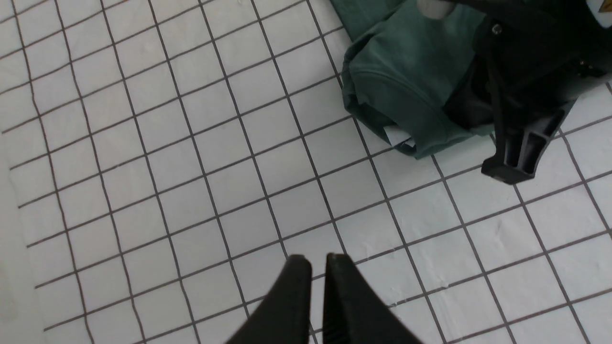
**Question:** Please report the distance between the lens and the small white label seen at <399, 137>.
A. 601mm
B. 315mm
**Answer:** B

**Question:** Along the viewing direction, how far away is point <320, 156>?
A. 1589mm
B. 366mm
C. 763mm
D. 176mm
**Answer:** B

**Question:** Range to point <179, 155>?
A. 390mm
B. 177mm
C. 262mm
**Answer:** A

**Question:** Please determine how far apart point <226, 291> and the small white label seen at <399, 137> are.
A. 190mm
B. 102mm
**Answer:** A

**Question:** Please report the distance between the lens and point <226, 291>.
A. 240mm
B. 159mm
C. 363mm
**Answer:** C

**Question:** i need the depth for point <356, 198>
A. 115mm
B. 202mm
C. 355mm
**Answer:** C

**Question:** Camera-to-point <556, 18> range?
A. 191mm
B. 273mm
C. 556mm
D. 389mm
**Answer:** A

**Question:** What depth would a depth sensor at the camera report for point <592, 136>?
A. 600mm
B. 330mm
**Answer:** B

